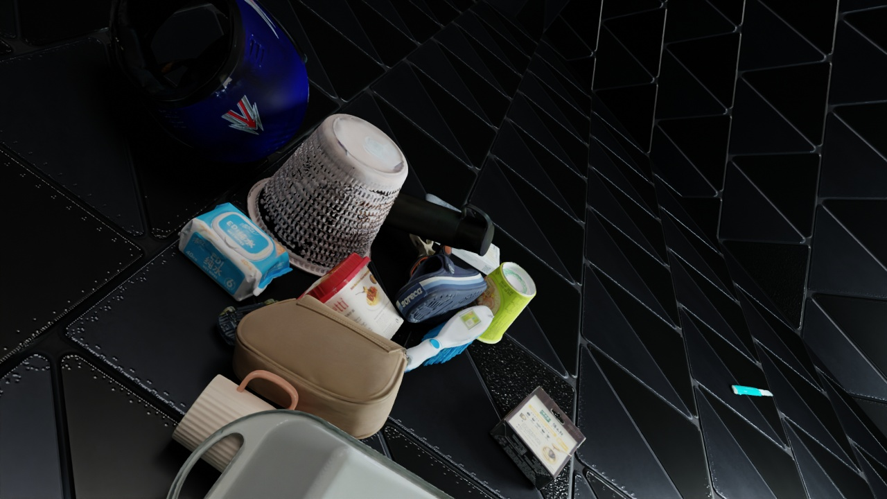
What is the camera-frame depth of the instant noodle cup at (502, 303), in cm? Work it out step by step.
Opposite edges: (528, 273), (477, 339)
True size across the line of sight ≈ 15.0 cm
Apparent size = √((528 − 477)² + (339 − 273)²) = 83 px
Focal length ≈ 640 px
Depth = focal length × true size / apparent size = 640 × 15.0 / 83 = 115.7 cm
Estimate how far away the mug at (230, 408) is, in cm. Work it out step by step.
Opposite edges: (189, 449), (276, 374)
True size across the line of sight ≈ 12.2 cm
Apparent size = √((276 − 189)² + (449 − 374)²) = 115 px
Depth = focal length × true size / apparent size = 640 × 12.2 / 115 = 67.9 cm
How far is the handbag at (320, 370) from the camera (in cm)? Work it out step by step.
Opposite edges: (241, 319), (394, 401)
True size across the line of sight ≈ 20.9 cm
Apparent size = √((394 − 241)² + (401 − 319)²) = 174 px
Depth = focal length × true size / apparent size = 640 × 20.9 / 174 = 76.9 cm
